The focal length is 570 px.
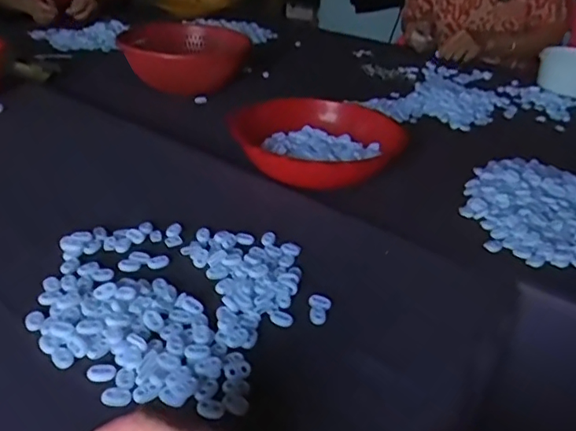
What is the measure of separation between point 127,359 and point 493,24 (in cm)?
125.3

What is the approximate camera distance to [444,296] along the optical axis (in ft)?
2.016

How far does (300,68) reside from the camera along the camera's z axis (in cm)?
163.2

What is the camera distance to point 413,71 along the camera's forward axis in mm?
1309

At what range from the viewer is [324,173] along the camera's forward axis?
2.330 ft

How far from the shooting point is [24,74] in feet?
3.827

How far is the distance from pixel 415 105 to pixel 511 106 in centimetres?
20.9

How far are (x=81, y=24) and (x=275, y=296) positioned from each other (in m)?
1.185

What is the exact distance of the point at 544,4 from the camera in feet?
4.014

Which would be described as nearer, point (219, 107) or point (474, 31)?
point (219, 107)

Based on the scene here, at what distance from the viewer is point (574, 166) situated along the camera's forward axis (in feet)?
3.653

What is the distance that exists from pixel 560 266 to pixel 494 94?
599mm

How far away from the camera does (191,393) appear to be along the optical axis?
45.5cm

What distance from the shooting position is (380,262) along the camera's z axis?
65.3 cm

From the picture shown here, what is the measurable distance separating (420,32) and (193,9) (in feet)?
2.455

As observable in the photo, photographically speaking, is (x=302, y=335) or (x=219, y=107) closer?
(x=302, y=335)

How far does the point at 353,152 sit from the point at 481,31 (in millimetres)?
768

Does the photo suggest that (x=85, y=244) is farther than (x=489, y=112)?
No

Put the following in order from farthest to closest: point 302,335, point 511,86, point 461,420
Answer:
1. point 511,86
2. point 461,420
3. point 302,335

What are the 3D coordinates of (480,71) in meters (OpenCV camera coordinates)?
(0.444, -0.331, 1.314)

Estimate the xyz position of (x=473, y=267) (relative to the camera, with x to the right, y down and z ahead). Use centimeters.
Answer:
(21.4, 6.0, 65.8)

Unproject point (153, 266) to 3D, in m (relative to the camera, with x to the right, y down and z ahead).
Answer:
(-0.142, 0.054, 0.604)

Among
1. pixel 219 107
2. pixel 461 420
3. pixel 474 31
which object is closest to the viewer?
pixel 461 420
